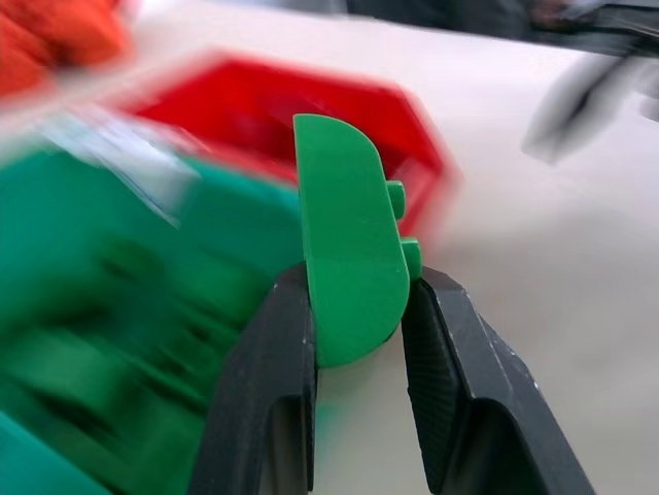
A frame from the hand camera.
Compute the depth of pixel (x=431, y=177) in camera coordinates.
I'd say 26.0 centimeters.
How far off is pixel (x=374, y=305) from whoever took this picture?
Roughly 7.4 centimeters.
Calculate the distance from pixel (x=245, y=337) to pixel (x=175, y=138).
Close to 17.2 centimeters.
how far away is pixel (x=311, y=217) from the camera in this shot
The camera is 8.7 centimeters from pixel (x=311, y=217).
